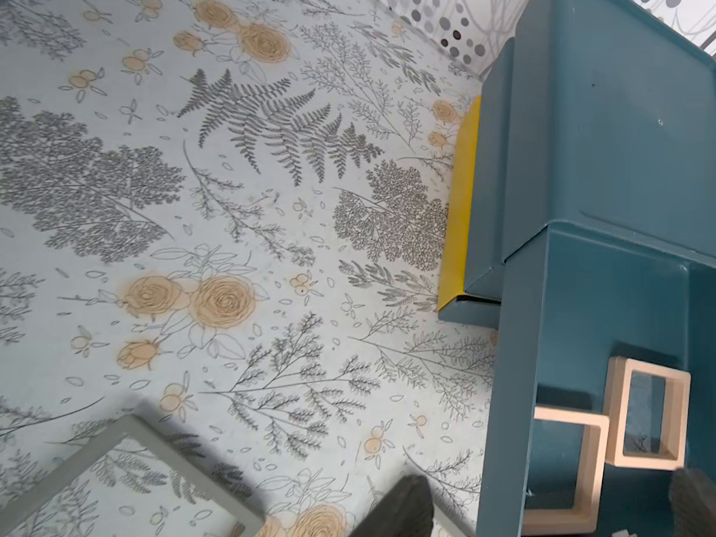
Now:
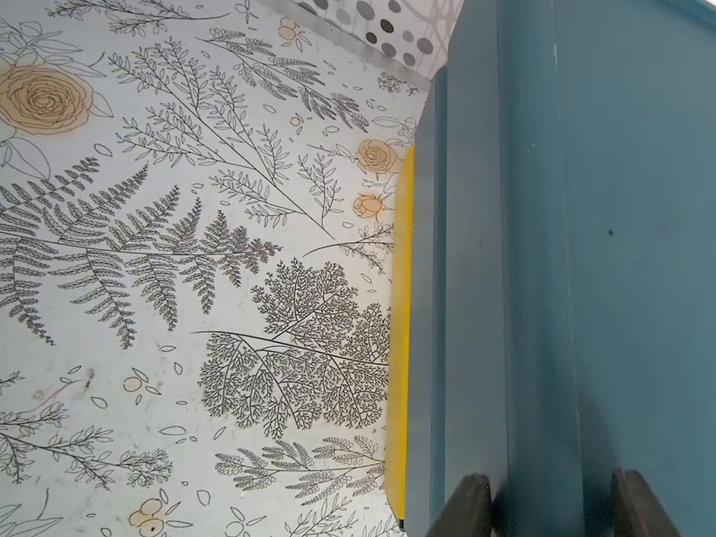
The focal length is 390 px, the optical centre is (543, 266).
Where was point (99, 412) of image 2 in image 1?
[279, 217]
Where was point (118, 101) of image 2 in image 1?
[302, 51]
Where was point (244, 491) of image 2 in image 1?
[353, 286]
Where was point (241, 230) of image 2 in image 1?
[362, 136]
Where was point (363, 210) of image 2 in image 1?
[434, 141]
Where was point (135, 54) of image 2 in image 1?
[313, 28]
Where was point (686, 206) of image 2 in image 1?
[629, 88]
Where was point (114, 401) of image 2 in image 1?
[288, 213]
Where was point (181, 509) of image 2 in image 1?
[318, 285]
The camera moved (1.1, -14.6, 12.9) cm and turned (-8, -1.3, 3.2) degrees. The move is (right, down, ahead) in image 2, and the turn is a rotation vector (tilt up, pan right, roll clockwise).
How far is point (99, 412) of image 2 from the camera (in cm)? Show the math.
Match in image 1: (279, 217)
Lens distortion: small, but non-square pixels can throw off triangulation
Depth: about 20.5 cm
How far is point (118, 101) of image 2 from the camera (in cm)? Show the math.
Match in image 1: (302, 51)
Lens distortion: small, but non-square pixels can throw off triangulation
Depth: about 23.3 cm
